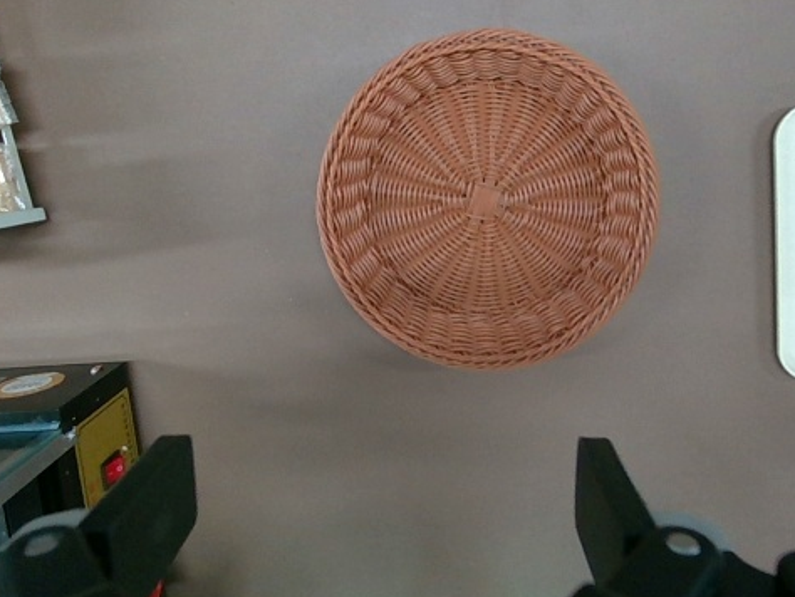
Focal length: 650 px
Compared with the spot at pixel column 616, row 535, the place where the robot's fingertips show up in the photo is higher.
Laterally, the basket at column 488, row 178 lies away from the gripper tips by 6.0cm to the right.
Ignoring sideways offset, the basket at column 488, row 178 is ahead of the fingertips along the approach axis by 44.3cm.
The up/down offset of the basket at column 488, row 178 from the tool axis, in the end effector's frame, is 3.4cm up.
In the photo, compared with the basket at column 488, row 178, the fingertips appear lower.
